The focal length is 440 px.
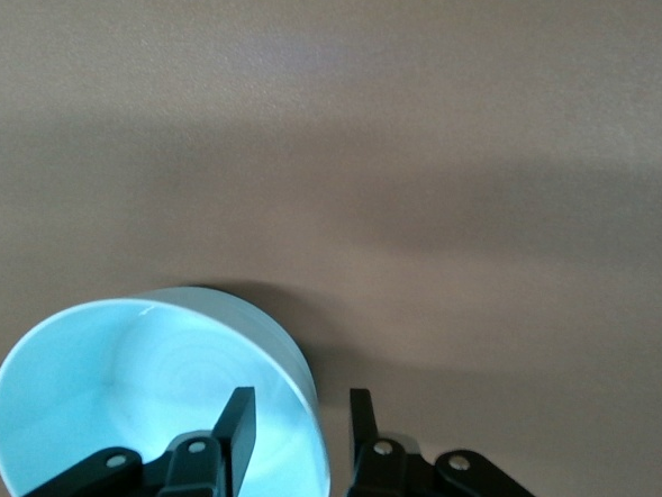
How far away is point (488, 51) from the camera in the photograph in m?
0.141

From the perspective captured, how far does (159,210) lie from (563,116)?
147 mm

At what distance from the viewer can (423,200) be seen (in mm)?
154

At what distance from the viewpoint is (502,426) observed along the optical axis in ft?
0.559

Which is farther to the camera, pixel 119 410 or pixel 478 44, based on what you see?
pixel 119 410

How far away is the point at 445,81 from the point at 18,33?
15.1 centimetres

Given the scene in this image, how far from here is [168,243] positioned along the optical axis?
0.169 meters

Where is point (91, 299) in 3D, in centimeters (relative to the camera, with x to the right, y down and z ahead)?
(-9.9, 2.1, 17.9)

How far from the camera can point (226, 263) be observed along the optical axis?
0.552ft

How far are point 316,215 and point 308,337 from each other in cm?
4.9

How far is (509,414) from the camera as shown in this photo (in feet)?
0.554

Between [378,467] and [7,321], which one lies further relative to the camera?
[7,321]

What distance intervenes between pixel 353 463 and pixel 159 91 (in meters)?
0.141

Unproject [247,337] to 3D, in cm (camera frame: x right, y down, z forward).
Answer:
(-2.5, 2.6, 12.9)

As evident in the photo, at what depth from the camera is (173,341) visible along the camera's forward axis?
0.586 feet

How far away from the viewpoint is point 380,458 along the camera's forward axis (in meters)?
0.112
